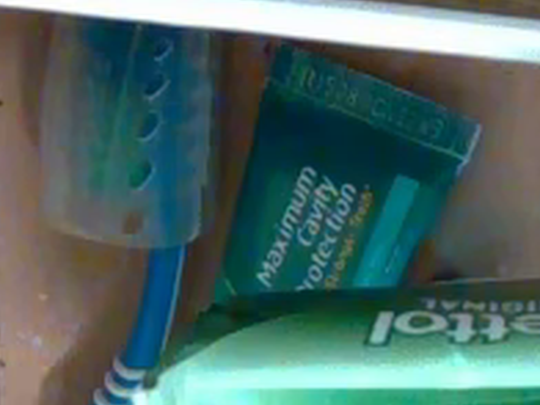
The point at [161, 106] and the point at [1, 42]: which is further from the camera?
The point at [1, 42]
Please tell me the depth of the point at [298, 219] as seen from the camera. I need it in centimeters. Roughly is fine. Don't use digits.
Fourteen centimetres
Work out how far the point at [263, 166] is from the camera's viewpoint. I need it in centimeters. Roughly is fine. Don't use digits.
Fifteen centimetres
Please report the distance between the lens and the point at [483, 202]. I need it in centimeters. Roughly is fine. Don't use digits.
Fifteen centimetres
